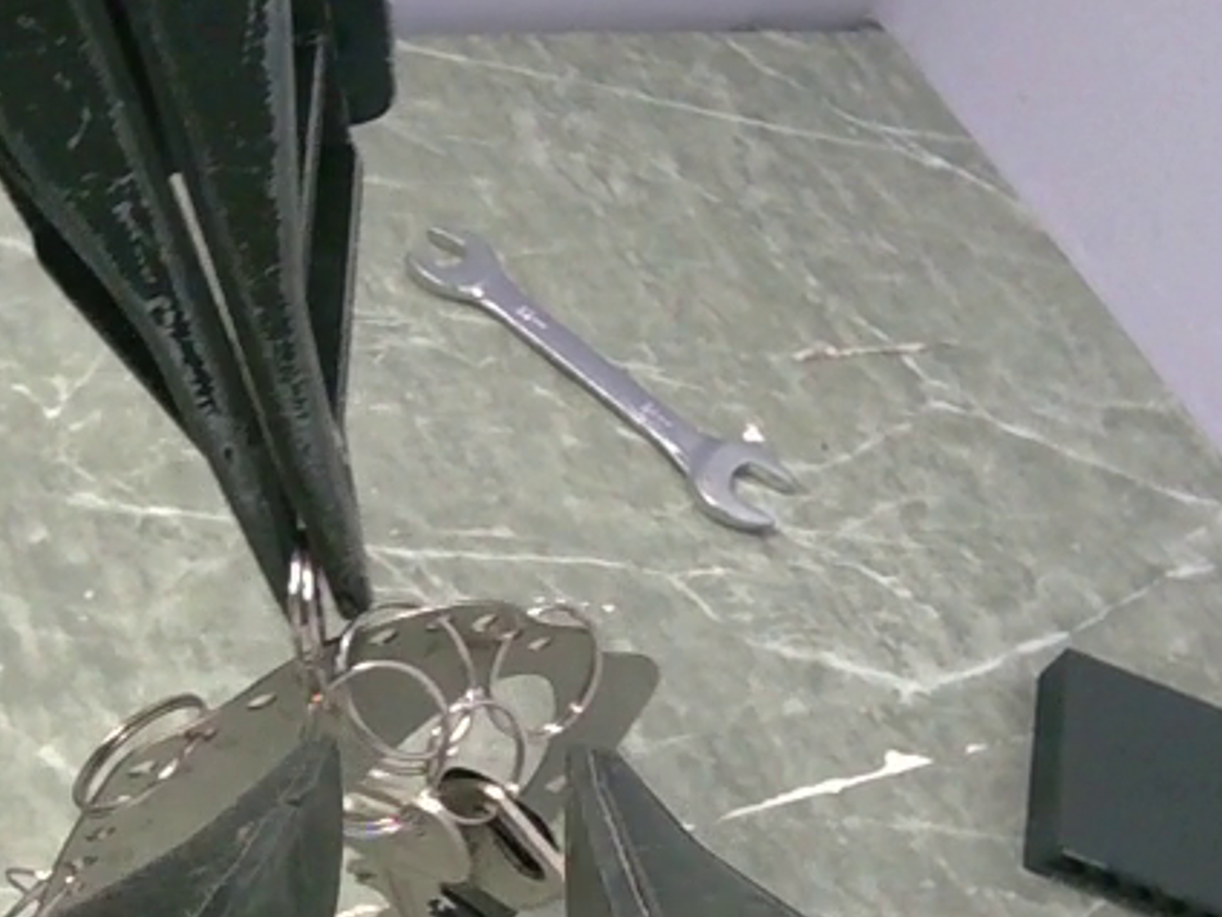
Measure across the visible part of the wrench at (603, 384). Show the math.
Actual span ≈ 19.5 cm
Edge pixels: (419, 252), (735, 479)
Span in the image = √((735 - 419)² + (479 - 252)²) = 389 px
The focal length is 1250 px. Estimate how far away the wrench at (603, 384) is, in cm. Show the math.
Depth = focal length × actual span / span in the image = 1250 × 19.5 / 389 = 62.7 cm
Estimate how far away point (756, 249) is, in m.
0.688
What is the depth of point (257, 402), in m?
0.152
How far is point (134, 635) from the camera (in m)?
0.477
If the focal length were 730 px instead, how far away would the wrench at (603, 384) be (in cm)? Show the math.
Depth = focal length × actual span / span in the image = 730 × 19.5 / 389 = 36.6 cm
